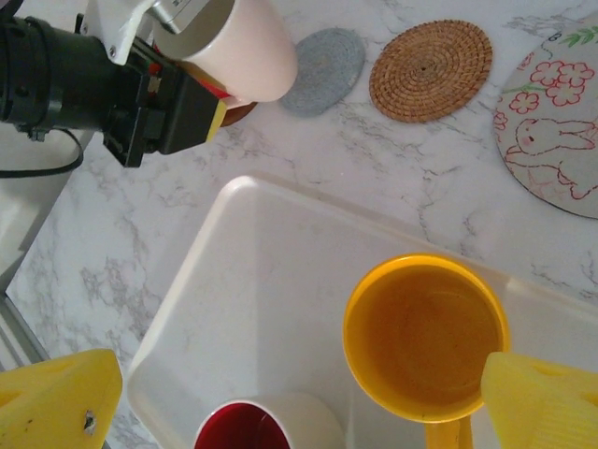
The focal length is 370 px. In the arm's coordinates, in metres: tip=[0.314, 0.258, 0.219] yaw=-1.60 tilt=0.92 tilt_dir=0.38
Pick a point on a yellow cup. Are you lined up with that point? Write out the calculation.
Yellow cup: at (424, 337)
Where the gripper would land if lowered straight down: (432, 375)
Error right in the picture ≈ -0.002 m
Error up in the picture ≈ 0.025 m
Picture right, in the arm's axes = (cos(yaw), sin(yaw)) = (cos(-1.60), sin(-1.60)) = (-0.029, -1.000)
Picture up, in the arm's axes = (-sin(yaw), cos(yaw)) = (1.000, -0.029)
Move = error right * picture right + error up * picture up = -0.002 * (-0.029, -1.000) + 0.025 * (1.000, -0.029) = (0.025, 0.001) m
New position = tip + move = (0.314, 0.258) + (0.025, 0.001) = (0.339, 0.259) m
Length of the move = sqrt(0.025^2 + 0.001^2) = 0.025 m
Lined up (within 0.02 m)? 0.025 >= 0.02, so no
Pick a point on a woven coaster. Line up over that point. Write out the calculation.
Woven coaster: at (431, 69)
Where the gripper would land if lowered straight down: (432, 375)
Error right in the picture ≈ 0.034 m
Error up in the picture ≈ 0.257 m
Picture right, in the arm's axes = (cos(yaw), sin(yaw)) = (cos(-1.60), sin(-1.60)) = (-0.029, -1.000)
Picture up, in the arm's axes = (-sin(yaw), cos(yaw)) = (1.000, -0.029)
Move = error right * picture right + error up * picture up = 0.034 * (-0.029, -1.000) + 0.257 * (1.000, -0.029) = (0.256, -0.041) m
New position = tip + move = (0.314, 0.258) + (0.256, -0.041) = (0.570, 0.217) m
Length of the move = sqrt(0.256^2 + (-0.041)^2) = 0.259 m
Lined up before the move (within 0.02 m)? 0.259 >= 0.02, so no
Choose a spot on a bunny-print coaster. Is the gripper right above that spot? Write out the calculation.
Bunny-print coaster: at (550, 140)
Where the gripper would land if lowered straight down: (432, 375)
Error right in the picture ≈ 0.104 m
Error up in the picture ≈ 0.160 m
Picture right, in the arm's axes = (cos(yaw), sin(yaw)) = (cos(-1.60), sin(-1.60)) = (-0.029, -1.000)
Picture up, in the arm's axes = (-sin(yaw), cos(yaw)) = (1.000, -0.029)
Move = error right * picture right + error up * picture up = 0.104 * (-0.029, -1.000) + 0.160 * (1.000, -0.029) = (0.157, -0.109) m
New position = tip + move = (0.314, 0.258) + (0.157, -0.109) = (0.471, 0.149) m
Length of the move = sqrt(0.157^2 + (-0.109)^2) = 0.191 m
Lined up (within 0.02 m)? 0.191 >= 0.02, so no
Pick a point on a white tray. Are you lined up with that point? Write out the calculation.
White tray: at (252, 281)
Where the gripper would land if lowered straight down: (432, 375)
Error right in the picture ≈ -0.159 m
Error up in the picture ≈ 0.085 m
Picture right, in the arm's axes = (cos(yaw), sin(yaw)) = (cos(-1.60), sin(-1.60)) = (-0.029, -1.000)
Picture up, in the arm's axes = (-sin(yaw), cos(yaw)) = (1.000, -0.029)
Move = error right * picture right + error up * picture up = -0.159 * (-0.029, -1.000) + 0.085 * (1.000, -0.029) = (0.090, 0.157) m
New position = tip + move = (0.314, 0.258) + (0.090, 0.157) = (0.404, 0.415) m
Length of the move = sqrt(0.090^2 + 0.157^2) = 0.181 m
Lined up (within 0.02 m)? 0.181 >= 0.02, so no
